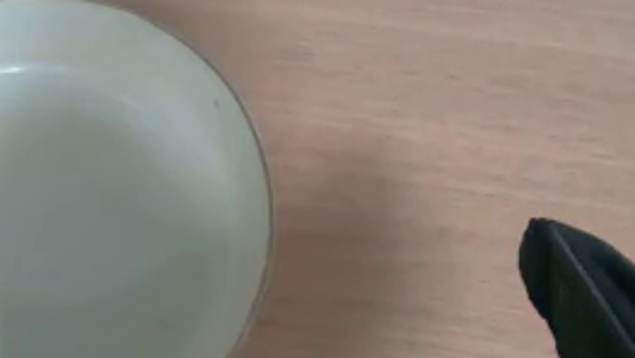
point x=112, y=197 depth estimate - 21.6 centimetres.
depth at point x=447, y=112 - 24.5 centimetres.
point x=387, y=136 camera range - 23.7 centimetres.
sensor-to-point x=191, y=90 distance - 23.0 centimetres.
distance from camera to point x=235, y=78 - 24.4 centimetres.
point x=39, y=59 distance from viewpoint - 23.4 centimetres.
depth of point x=218, y=131 - 22.6 centimetres.
